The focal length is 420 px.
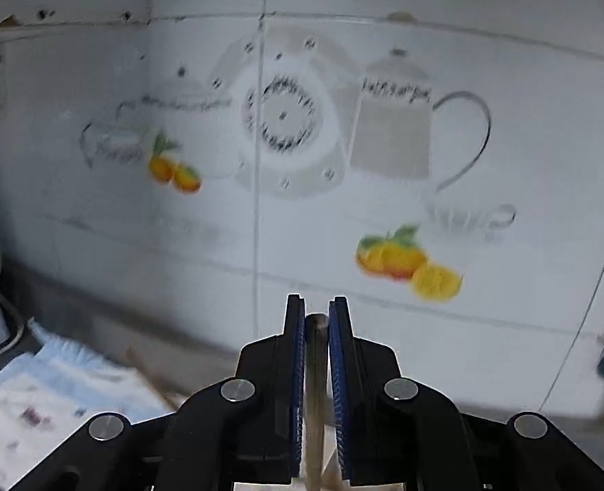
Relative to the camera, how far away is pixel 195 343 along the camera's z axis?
0.487 metres

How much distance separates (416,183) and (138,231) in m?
0.311

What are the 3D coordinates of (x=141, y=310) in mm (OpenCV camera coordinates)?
(-206, 87, 517)

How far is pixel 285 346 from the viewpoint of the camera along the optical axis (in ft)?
0.321

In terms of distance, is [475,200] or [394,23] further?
[475,200]

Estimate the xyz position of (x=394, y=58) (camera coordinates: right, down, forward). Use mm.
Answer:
(72, -145, 300)

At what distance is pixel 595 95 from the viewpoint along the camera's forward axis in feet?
0.840

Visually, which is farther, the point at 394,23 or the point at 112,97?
the point at 112,97

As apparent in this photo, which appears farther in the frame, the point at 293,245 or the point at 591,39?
the point at 293,245

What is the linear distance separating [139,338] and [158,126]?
0.874 feet

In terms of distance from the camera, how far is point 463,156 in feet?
1.031

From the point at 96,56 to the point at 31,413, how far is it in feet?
1.534

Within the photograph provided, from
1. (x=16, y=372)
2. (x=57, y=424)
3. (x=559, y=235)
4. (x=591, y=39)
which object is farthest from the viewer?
(x=16, y=372)

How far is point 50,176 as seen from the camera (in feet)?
1.586

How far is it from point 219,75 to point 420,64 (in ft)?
0.576

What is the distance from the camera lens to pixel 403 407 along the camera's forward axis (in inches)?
3.03

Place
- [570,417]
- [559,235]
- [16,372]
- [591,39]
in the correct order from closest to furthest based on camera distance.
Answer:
[591,39], [559,235], [570,417], [16,372]

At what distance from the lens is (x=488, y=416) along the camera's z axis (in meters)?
0.410

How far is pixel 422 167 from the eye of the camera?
32.9cm

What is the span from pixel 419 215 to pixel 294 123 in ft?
0.431

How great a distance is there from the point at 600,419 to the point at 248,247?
17.45 inches

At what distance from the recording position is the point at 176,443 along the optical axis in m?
0.066

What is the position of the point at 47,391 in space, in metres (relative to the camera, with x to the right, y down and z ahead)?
(-0.365, 0.218, 0.505)
